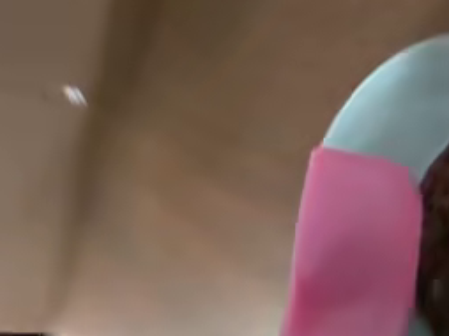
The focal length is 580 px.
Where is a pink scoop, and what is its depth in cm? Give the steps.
Position in the image: (356, 255)
Opposite edges: (294, 260), (415, 280)
Size in the image = √((415 - 294)² + (280 - 260)²) = 123 px
Actual size ≈ 2.5 cm
Distance = focal length × actual size / size in the image = 580 × 2.5 / 123 = 11.8 cm
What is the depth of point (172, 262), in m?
0.55
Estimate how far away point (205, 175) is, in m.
0.51
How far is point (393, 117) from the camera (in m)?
0.21
